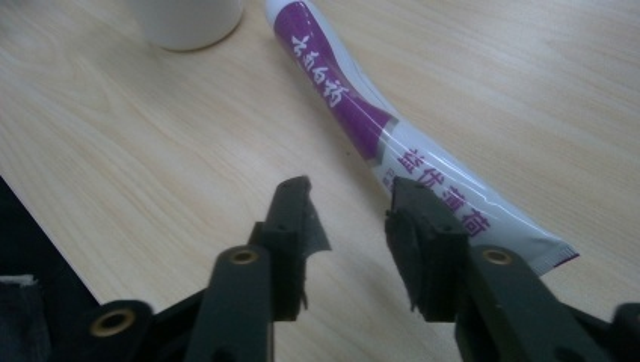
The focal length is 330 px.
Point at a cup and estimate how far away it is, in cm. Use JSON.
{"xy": [183, 24], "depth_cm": 19.9}
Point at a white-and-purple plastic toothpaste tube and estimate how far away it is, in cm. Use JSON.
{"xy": [400, 153], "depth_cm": 12.3}
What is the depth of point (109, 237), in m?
0.152
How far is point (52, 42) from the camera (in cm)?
23.7
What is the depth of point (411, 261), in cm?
8.1
